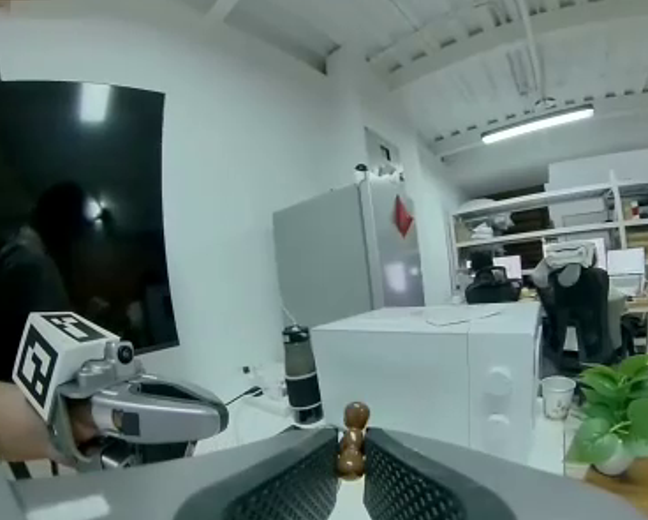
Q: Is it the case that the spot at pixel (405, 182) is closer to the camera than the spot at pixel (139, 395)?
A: nope
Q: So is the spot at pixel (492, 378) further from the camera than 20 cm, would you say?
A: yep
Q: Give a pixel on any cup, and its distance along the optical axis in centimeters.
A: (555, 395), 37.7 cm
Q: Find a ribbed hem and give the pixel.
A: I don't see any ribbed hem in this image.
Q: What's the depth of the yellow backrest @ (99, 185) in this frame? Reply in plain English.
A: I can't tell, because I don't see any yellow backrest.
